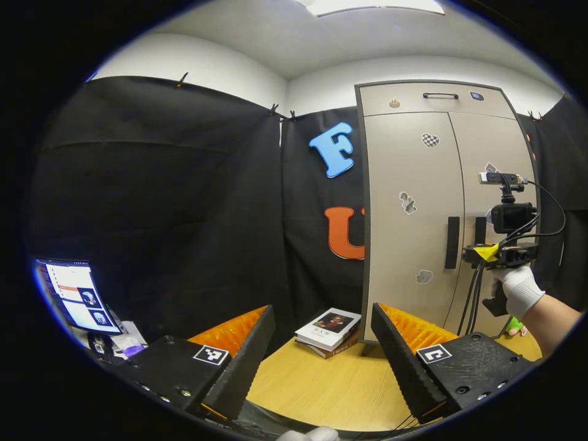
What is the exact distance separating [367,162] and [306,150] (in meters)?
0.771

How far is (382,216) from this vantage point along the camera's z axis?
462 mm

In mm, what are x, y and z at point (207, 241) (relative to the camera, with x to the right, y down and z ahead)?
(-401, 106, 835)

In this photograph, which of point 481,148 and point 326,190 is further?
point 326,190

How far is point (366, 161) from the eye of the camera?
475mm

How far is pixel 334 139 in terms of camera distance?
1.050 metres

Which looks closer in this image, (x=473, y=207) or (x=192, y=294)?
(x=473, y=207)

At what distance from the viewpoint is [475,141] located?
1.008 ft

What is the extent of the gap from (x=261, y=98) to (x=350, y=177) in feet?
3.902

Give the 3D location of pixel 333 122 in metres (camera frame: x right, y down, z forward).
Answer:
(0.218, -0.681, 1.046)

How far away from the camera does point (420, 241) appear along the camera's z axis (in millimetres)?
415

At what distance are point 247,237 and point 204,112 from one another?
2.475 feet

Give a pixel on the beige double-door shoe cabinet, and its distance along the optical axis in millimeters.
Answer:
[414, 183], 415 millimeters

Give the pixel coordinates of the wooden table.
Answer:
[317,392]

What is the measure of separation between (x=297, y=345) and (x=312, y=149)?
1209 millimetres

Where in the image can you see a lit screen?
(75,294)

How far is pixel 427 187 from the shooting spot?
1.311 feet

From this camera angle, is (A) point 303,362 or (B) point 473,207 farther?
(A) point 303,362

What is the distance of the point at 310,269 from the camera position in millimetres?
1160

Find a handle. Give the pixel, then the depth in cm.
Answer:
(440, 95), 33.8 cm

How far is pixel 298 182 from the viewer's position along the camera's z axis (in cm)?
115.9
